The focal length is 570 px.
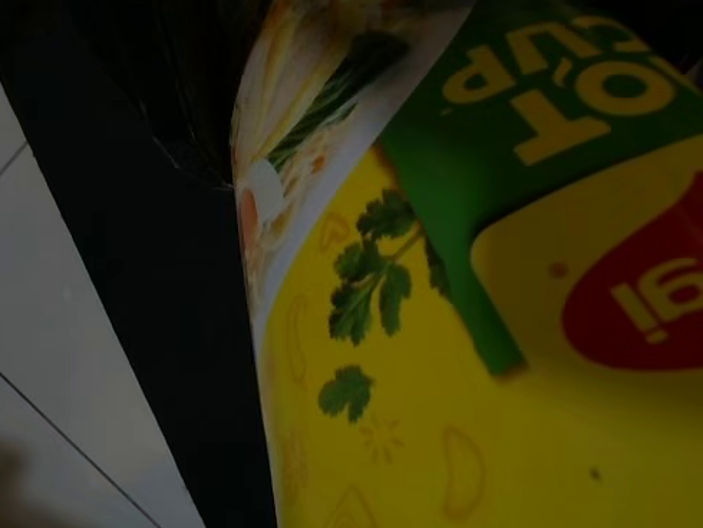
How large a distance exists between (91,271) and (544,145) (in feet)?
2.145

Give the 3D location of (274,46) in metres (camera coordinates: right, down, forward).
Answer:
(-0.011, -0.030, 0.078)

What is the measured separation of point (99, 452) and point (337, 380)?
0.677 metres

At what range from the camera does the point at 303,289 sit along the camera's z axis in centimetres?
6.3

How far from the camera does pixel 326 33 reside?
0.235 feet

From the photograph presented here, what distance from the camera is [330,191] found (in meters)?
0.062

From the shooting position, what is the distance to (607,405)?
5.1 centimetres

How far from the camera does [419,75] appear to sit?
0.203ft

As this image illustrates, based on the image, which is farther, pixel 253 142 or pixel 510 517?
pixel 253 142

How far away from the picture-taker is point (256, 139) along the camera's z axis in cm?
7.4

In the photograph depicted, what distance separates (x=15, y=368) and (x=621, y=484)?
2.396 feet

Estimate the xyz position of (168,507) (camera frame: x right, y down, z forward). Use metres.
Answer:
(-0.205, 0.273, 0.638)

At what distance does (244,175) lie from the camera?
3.00 inches

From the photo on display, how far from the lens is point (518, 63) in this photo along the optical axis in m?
0.060

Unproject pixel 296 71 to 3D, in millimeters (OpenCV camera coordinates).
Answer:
(-7, -25, 72)

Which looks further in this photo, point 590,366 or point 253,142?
point 253,142

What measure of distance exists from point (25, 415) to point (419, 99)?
723mm

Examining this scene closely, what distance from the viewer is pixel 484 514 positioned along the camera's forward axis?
53mm
